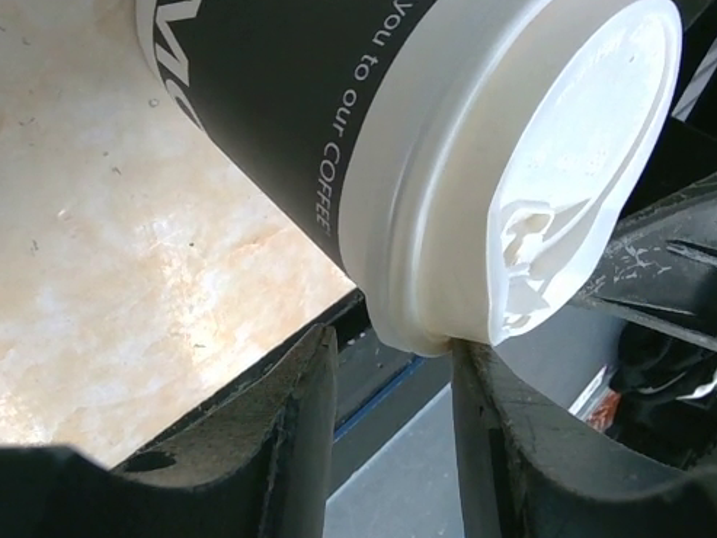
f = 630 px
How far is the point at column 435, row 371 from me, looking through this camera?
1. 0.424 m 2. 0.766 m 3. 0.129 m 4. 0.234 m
1
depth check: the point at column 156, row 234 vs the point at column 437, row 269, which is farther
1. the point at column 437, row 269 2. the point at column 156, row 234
2
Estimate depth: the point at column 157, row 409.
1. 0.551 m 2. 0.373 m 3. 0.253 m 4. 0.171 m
3
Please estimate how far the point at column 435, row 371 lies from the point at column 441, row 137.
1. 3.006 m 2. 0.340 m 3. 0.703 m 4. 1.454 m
2
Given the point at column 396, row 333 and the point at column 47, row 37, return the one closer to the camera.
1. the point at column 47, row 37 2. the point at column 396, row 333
2
